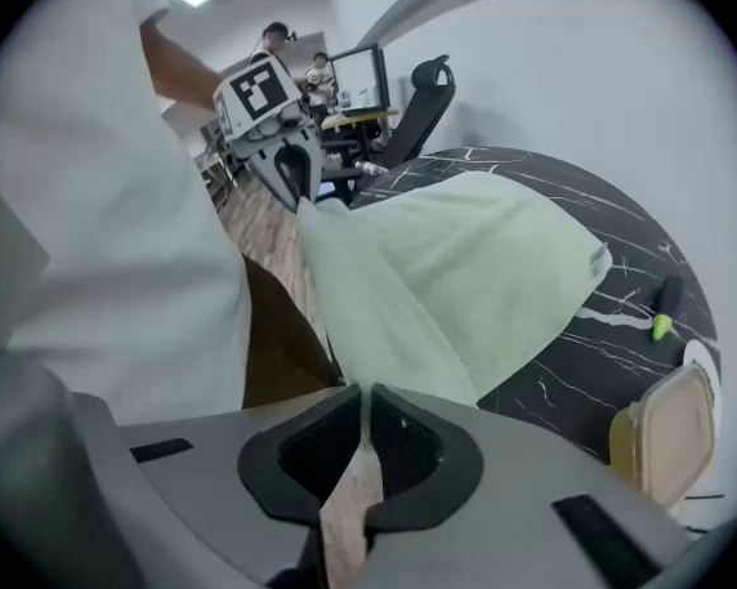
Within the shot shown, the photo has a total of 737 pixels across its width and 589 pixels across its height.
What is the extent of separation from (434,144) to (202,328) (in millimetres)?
1628

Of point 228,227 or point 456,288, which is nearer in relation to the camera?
point 456,288

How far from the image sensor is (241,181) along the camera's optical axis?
11.632ft

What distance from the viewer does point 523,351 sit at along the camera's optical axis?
0.15 metres

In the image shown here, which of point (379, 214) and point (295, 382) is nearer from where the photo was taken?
point (295, 382)

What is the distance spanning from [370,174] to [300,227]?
3.440ft

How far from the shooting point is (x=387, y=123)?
6.443 ft

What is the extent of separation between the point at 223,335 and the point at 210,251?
7.4 cm

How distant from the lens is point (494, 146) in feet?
2.40

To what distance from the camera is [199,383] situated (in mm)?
107

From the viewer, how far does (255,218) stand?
2.10 meters

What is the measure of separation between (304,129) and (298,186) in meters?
0.08

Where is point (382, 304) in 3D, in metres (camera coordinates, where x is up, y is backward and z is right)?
(-0.008, -0.145, 0.010)

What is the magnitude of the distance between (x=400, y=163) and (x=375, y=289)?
895mm

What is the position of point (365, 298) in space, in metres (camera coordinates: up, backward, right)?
(-0.003, -0.145, -0.002)

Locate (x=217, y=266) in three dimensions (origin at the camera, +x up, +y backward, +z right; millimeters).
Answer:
(25, -147, -136)

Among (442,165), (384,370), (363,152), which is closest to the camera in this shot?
(384,370)

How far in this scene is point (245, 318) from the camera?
0.570ft

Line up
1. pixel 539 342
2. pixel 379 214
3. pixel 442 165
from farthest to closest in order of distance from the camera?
pixel 442 165 > pixel 379 214 > pixel 539 342

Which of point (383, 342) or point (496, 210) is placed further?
point (496, 210)

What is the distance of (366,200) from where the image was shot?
349 millimetres

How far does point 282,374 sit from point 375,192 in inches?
13.95

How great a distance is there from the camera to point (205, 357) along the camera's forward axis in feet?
0.39
